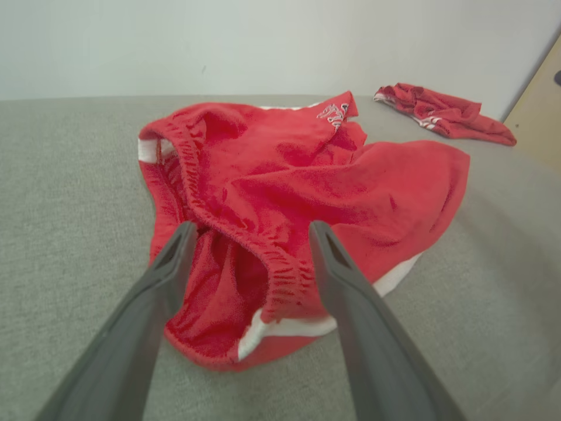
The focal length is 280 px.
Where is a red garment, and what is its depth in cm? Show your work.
Pixel: (444, 113)
Edges: (374, 95), (512, 134)
Size in pixels = sqrt((512 - 374)^2 + (134 - 95)^2) = 143 px
True size: about 24.5 cm
Distance = focal length * true size / size in pixels = 280 * 24.5 / 143 = 48.0 cm
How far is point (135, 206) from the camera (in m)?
0.205
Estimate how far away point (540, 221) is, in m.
0.297
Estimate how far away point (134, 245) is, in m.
0.182
